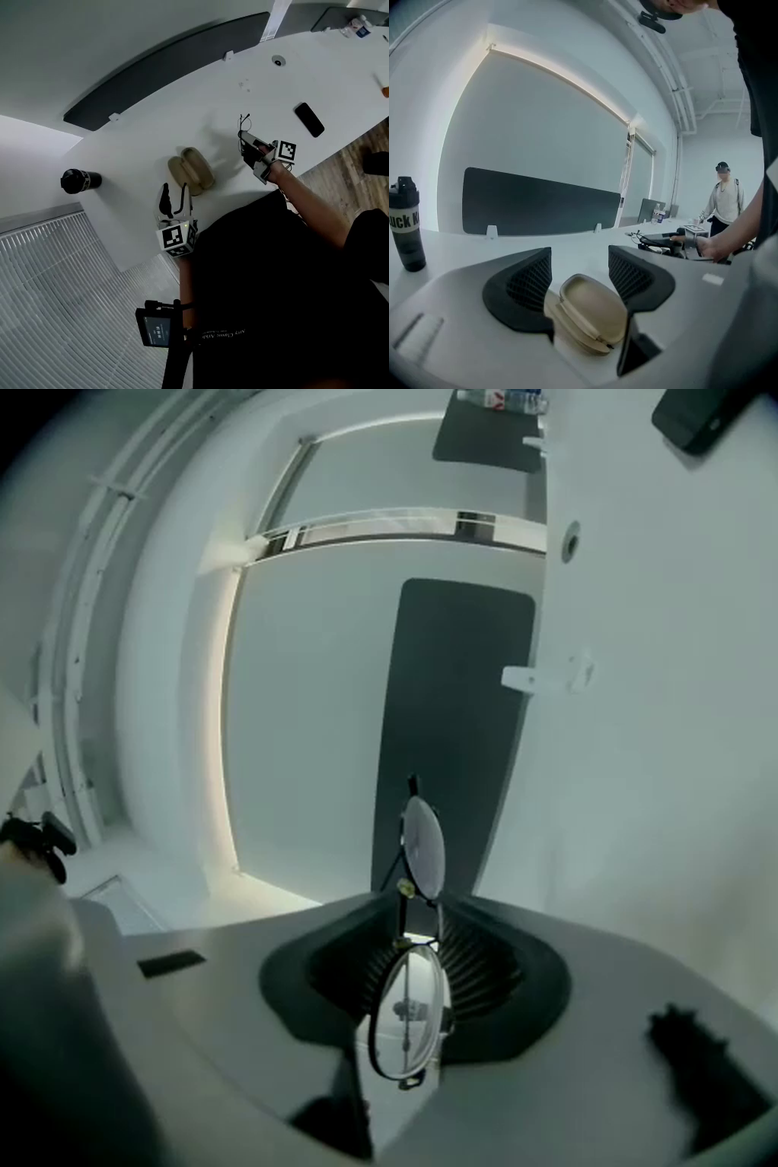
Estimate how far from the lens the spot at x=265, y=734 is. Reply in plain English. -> About 75 cm from the camera.
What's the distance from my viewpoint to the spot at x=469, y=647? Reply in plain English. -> Depth: 35 cm.
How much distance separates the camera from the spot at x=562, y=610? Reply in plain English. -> It's about 22 cm away.
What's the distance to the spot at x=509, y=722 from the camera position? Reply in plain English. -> Somewhere near 36 cm.
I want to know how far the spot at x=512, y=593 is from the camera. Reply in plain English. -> The depth is 30 cm.
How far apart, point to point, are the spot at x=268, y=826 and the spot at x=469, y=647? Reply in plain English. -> Around 88 cm, point to point.
